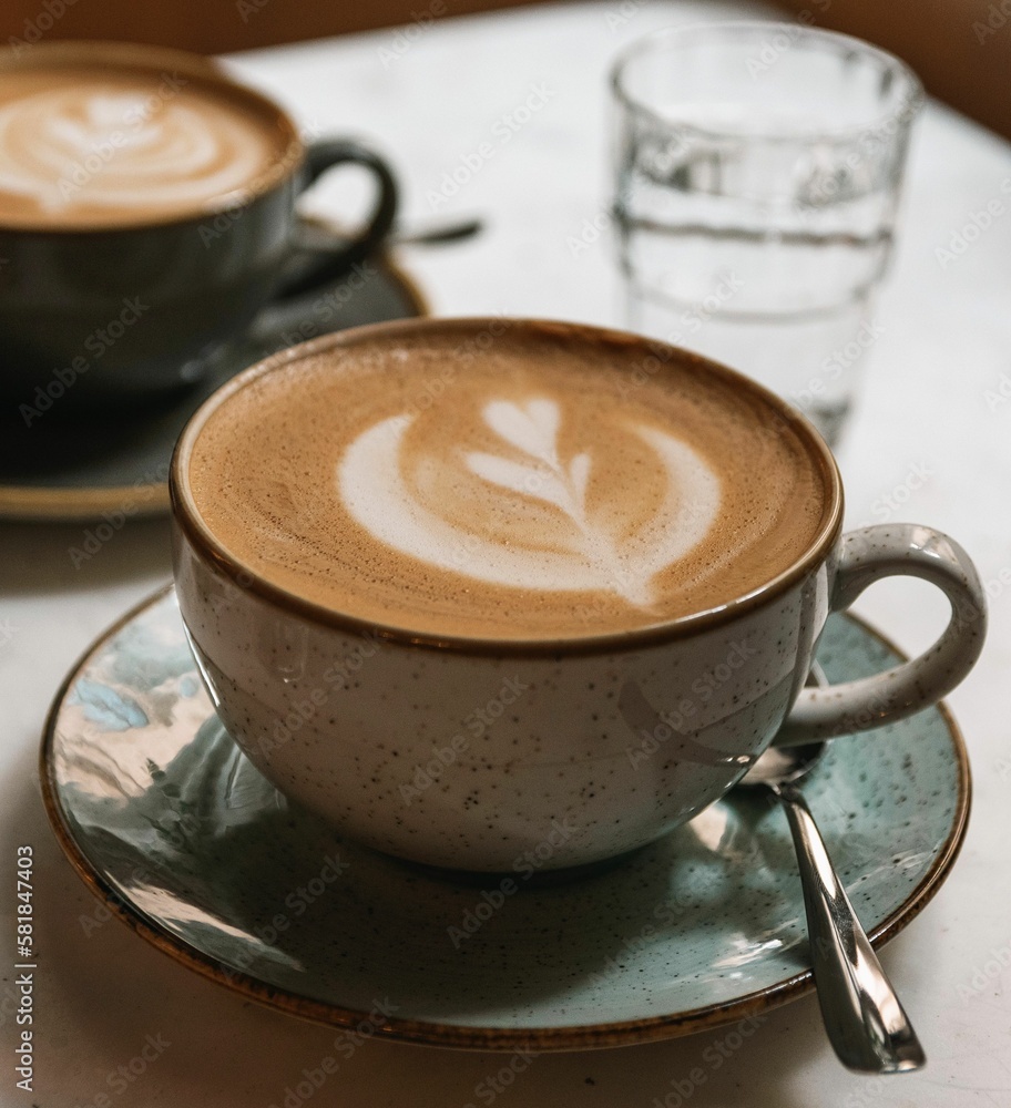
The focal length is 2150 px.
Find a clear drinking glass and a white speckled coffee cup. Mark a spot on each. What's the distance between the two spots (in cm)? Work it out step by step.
Clear drinking glass: at (761, 198), depth ~ 55.1 cm
White speckled coffee cup: at (542, 701), depth ~ 32.7 cm
Offset across the image ~ 12.8 cm
Depth offset = 55.1 - 32.7 = 22.4 cm
Distance = sqrt(offset across the image**2 + depth offset**2) = sqrt(12.8**2 + 22.4**2) = 25.8 cm
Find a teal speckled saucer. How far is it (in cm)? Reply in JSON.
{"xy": [475, 935], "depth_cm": 35.3}
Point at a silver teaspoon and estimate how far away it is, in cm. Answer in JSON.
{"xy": [839, 936], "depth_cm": 33.7}
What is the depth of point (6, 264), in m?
0.471
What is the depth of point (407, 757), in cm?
33.6
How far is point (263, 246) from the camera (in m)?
0.506
